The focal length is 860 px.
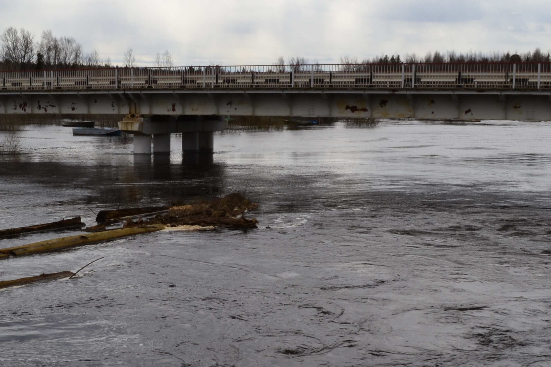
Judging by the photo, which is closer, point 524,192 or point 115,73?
point 524,192

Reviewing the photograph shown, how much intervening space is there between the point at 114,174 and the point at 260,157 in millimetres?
21539

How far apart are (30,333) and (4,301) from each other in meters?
2.86

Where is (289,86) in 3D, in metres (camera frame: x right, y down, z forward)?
(0.87, -6.27, 57.00)

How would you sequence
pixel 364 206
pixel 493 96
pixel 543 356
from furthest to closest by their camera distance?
pixel 493 96
pixel 364 206
pixel 543 356

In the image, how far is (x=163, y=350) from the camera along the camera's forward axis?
1637 centimetres

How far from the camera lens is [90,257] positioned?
2577 cm

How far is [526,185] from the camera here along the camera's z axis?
166 ft

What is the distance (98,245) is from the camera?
91.1ft

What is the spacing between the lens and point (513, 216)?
3685 centimetres

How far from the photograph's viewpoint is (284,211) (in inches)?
1495

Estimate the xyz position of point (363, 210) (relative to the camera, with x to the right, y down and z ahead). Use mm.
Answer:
(3843, 1203, 38509)

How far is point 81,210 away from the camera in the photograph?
3719cm

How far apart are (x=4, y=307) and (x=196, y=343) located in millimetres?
5204

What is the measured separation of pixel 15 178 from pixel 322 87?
20.3 meters

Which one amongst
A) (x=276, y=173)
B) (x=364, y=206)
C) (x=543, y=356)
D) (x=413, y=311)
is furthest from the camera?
(x=276, y=173)

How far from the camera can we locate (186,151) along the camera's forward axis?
69.3m

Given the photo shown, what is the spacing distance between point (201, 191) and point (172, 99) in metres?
19.1

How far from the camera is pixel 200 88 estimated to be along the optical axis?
5995cm

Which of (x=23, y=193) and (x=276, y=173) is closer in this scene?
(x=23, y=193)

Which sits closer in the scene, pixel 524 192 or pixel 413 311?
pixel 413 311

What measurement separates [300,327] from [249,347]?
1.88 meters

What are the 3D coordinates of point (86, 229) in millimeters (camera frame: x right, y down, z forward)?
(-6706, 1599, 30199)
